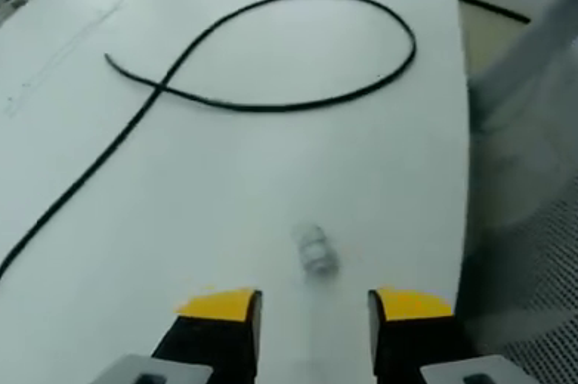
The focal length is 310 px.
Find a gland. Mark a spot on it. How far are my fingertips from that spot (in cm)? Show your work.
Where the fingertips would meet: at (322, 298), depth ≈ 11.6 cm
Gland: at (312, 253), depth ≈ 20.6 cm
Forward = object depth - fingertip depth = 20.6 - 11.6 = 9.0 cm
Right of the fingertips ≈ -0.4 cm
Down from the fingertips ≈ 1.0 cm
Total distance = sqrt(forward^2 + right^2 + down^2) = sqrt(9.0^2 + (-0.4)^2 + 1.0^2) = 9.1 cm
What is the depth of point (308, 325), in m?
0.181
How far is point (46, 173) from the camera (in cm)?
24.3
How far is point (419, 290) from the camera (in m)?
0.193
